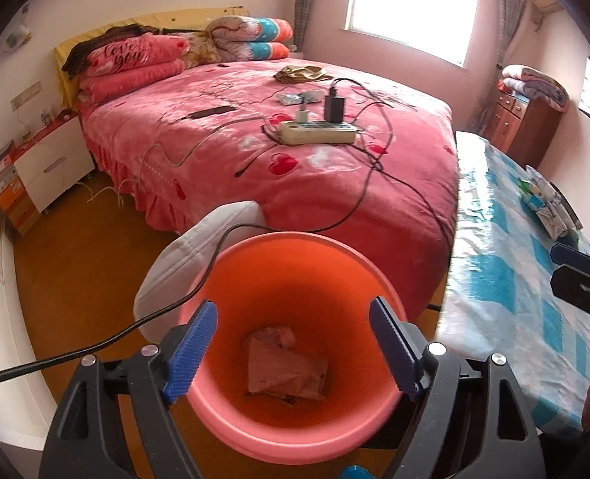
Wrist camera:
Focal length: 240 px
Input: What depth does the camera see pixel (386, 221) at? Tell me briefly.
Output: Depth: 32.7 cm.
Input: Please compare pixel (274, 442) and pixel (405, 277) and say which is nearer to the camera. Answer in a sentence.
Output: Pixel (274, 442) is closer.
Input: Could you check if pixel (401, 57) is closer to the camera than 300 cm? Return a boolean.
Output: True
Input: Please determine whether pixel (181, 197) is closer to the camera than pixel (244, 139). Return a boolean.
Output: False
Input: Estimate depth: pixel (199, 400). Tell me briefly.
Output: Depth: 13.4 cm.
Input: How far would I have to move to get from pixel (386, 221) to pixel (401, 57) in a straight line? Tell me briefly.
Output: 270.8 cm
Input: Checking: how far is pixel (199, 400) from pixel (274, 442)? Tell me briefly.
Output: 6.3 cm
